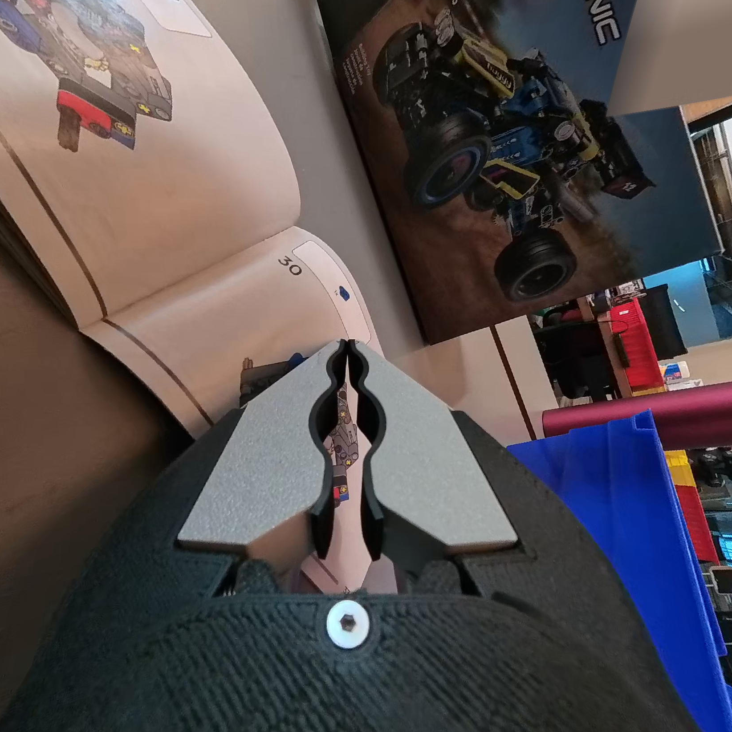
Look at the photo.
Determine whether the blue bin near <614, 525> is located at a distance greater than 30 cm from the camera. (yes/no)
no

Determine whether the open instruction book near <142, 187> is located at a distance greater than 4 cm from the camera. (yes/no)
yes

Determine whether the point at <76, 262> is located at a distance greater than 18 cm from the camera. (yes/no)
no

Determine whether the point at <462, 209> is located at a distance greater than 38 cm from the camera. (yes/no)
no

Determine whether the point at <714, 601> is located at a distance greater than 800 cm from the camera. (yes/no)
no

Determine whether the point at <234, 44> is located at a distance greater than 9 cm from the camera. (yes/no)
yes

